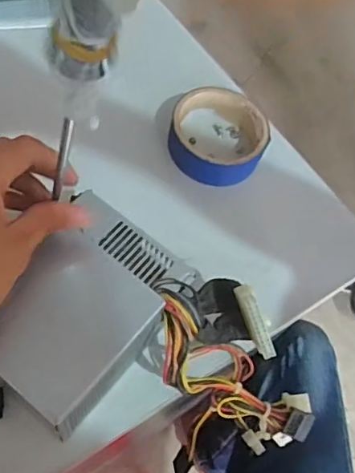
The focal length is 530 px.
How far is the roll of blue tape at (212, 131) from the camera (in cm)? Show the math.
Opposite edges: (167, 137), (270, 137)
Real span ≈ 9.6 cm
Span in pixels = 270 - 167 = 103 px
Distance from the camera = focal length * real span / span in pixels = 530 * 9.6 / 103 = 49.4 cm
